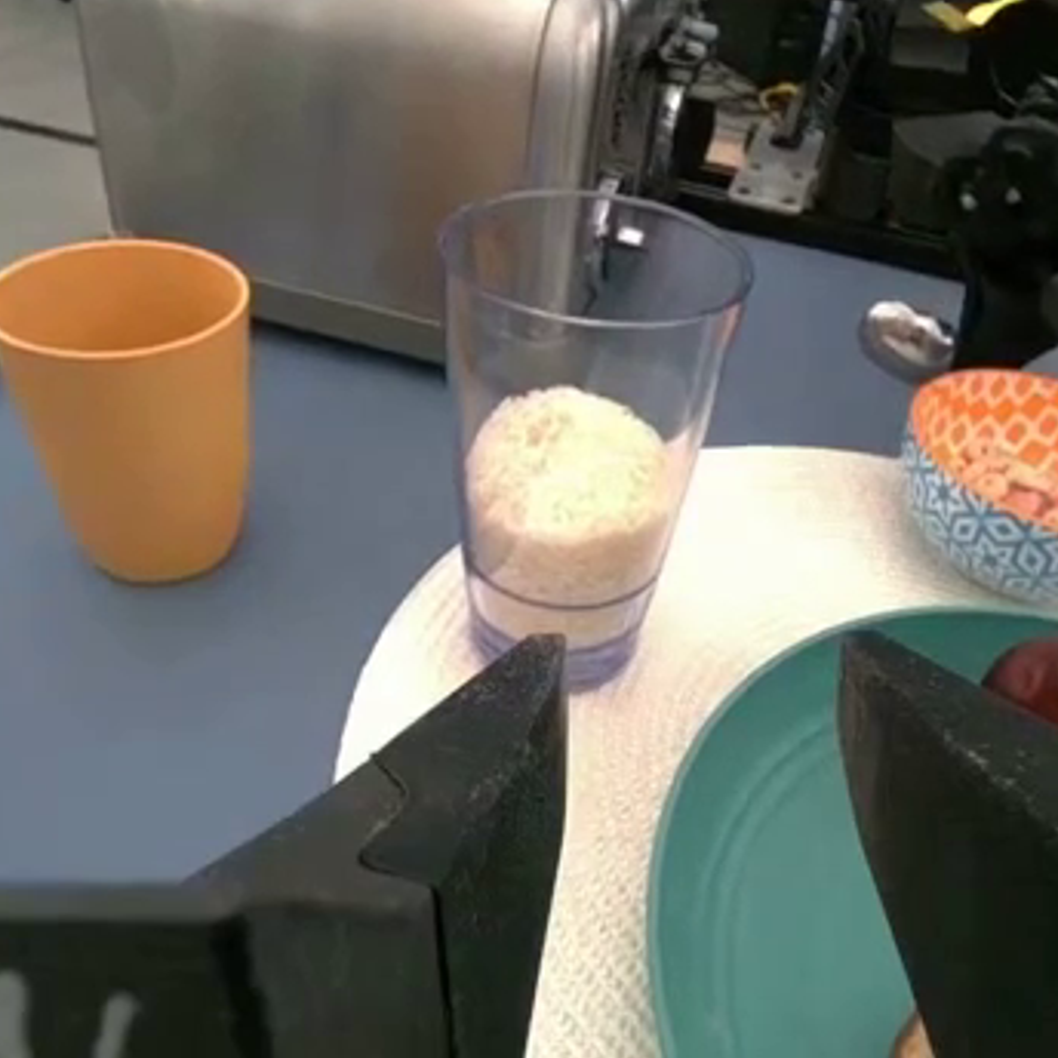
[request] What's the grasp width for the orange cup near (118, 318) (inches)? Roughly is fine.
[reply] 3 inches
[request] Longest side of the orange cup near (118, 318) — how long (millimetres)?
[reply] 117 millimetres
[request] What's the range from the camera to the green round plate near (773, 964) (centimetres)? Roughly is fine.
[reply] 26 centimetres
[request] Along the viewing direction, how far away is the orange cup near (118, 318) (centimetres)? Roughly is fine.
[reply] 35 centimetres
